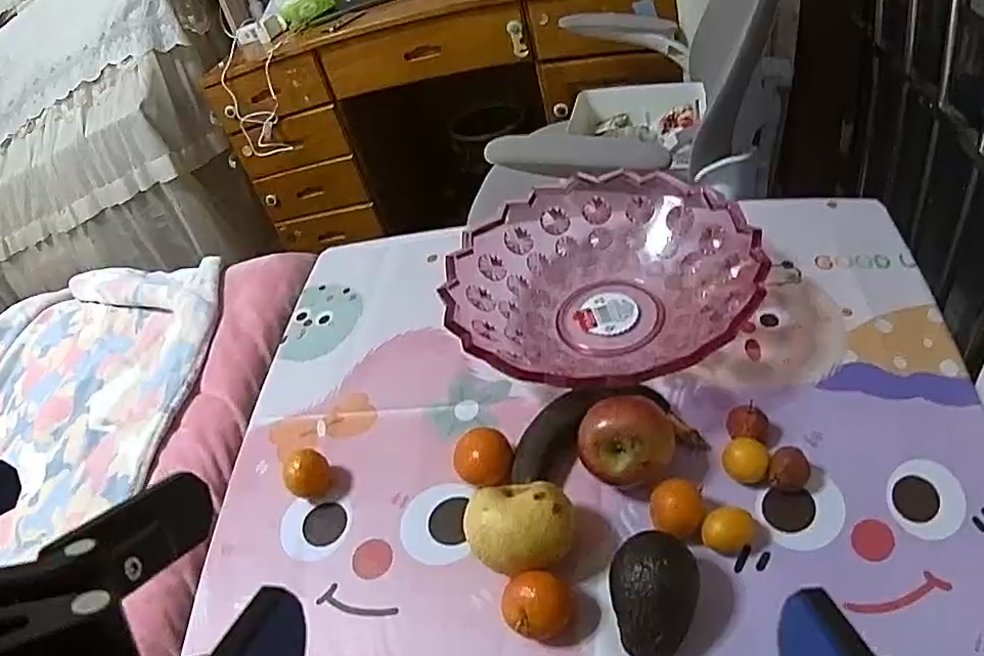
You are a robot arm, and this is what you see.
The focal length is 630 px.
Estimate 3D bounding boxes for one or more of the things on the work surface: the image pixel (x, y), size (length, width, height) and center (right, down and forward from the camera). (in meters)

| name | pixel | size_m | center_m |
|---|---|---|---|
| yellow pear | [512, 530] | [0.068, 0.050, 0.062] | [0.019, 0.140, 0.396] |
| red apple | [629, 439] | [0.063, 0.049, 0.060] | [0.095, 0.088, 0.424] |
| pink glass bowl | [617, 276] | [0.274, 0.225, 0.059] | [0.099, -0.045, 0.559] |

